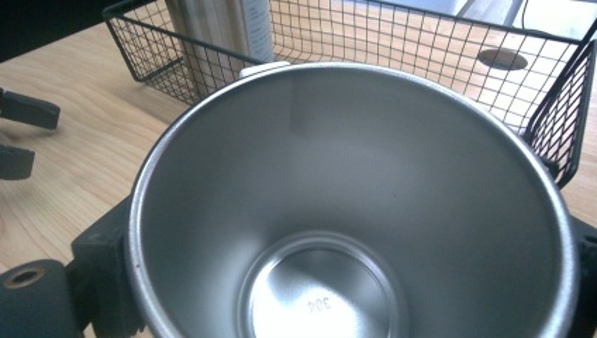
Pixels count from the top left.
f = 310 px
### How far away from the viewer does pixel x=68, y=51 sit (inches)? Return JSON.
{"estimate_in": 16.7}

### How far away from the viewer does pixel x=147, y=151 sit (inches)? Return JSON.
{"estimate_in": 10.6}

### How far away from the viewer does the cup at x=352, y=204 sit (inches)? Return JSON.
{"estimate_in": 4.6}

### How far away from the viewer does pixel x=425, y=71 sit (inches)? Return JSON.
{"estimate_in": 13.2}

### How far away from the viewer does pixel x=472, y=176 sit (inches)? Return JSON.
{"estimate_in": 3.3}

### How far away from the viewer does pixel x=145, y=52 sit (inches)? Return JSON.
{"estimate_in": 15.9}

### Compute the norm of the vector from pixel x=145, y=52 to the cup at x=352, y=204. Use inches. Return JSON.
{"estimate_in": 15.8}

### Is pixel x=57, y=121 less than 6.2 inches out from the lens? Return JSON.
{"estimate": false}

